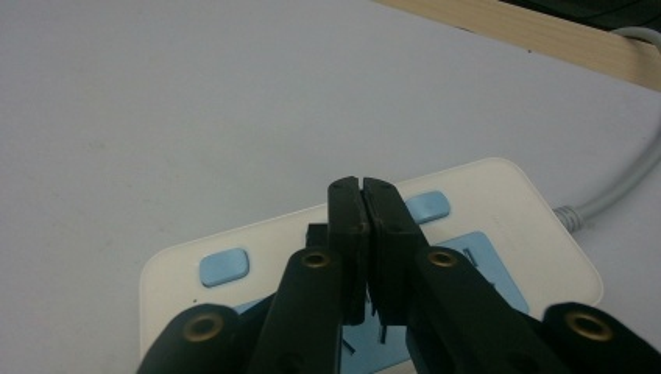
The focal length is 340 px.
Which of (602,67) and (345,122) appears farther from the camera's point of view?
(602,67)

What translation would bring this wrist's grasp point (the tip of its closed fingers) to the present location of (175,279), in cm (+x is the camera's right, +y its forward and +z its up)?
(-6.7, 1.5, -2.9)

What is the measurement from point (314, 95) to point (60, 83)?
0.176 meters

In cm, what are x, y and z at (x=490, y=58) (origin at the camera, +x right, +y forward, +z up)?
(11.4, 24.0, 9.1)

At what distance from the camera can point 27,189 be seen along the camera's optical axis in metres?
0.184

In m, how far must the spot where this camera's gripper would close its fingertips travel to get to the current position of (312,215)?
0.033

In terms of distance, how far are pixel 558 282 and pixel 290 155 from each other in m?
0.140

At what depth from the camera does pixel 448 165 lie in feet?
0.623

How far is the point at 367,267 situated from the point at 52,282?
160 mm

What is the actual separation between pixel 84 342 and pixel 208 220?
71 millimetres

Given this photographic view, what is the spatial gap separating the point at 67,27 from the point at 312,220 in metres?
0.277

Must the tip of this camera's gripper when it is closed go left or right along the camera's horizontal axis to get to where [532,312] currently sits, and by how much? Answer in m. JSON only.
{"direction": "right", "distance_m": 0.063}

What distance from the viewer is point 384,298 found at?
0.251 ft

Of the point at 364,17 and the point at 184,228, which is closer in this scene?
the point at 184,228

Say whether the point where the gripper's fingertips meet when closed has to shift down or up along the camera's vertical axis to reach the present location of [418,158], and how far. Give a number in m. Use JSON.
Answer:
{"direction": "up", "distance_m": 0.023}

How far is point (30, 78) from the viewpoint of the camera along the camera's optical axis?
0.234m

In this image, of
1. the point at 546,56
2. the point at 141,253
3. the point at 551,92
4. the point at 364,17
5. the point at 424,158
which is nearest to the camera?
the point at 141,253

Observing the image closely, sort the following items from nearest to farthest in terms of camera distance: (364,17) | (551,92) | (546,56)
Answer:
(551,92), (546,56), (364,17)

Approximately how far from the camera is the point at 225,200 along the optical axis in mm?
180

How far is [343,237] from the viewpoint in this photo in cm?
7.6

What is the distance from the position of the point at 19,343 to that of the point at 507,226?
0.209 metres

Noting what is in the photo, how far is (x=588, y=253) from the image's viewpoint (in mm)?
160

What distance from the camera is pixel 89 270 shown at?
0.159m

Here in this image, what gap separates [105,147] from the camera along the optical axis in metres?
0.200

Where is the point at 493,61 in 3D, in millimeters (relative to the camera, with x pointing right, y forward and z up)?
(116, 238, 89)

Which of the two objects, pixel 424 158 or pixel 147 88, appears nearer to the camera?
pixel 424 158

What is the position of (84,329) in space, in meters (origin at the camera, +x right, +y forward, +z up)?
(-0.106, 0.145, -0.062)
